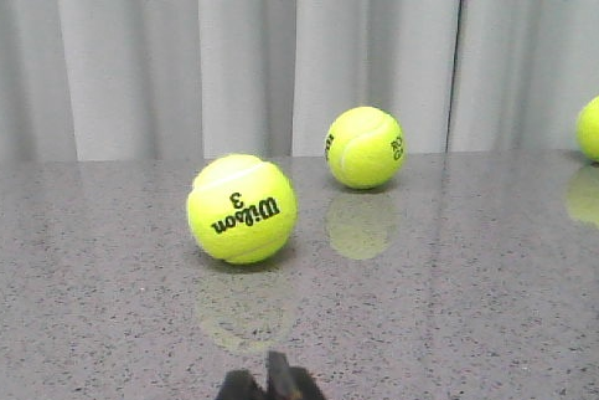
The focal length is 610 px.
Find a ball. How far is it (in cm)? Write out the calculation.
Location: (242, 205)
Opposite edges: (187, 209), (297, 209)
Size in the image = 297 − 187 = 110 px
Actual size ≈ 6.9 cm
Distance from the camera = focal length × actual size / size in the image = 610 × 6.9 / 110 = 38.3 cm
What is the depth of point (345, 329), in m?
0.317
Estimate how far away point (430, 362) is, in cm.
28.6
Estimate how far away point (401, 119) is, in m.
0.650
